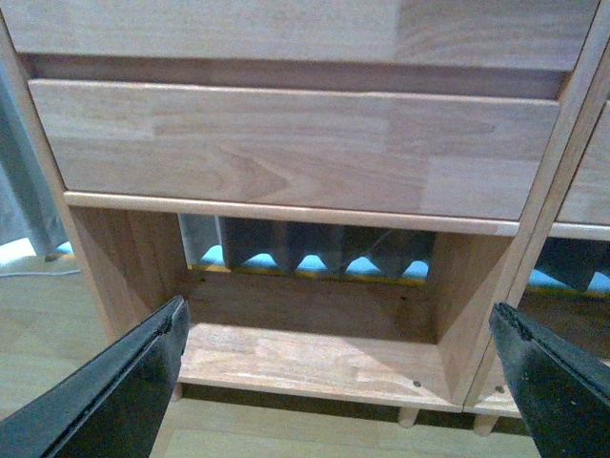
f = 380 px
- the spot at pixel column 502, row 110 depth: 367 mm
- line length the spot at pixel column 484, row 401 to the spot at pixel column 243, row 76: 610 mm
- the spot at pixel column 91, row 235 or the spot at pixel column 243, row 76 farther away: the spot at pixel column 91, row 235
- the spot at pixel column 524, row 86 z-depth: 371 mm
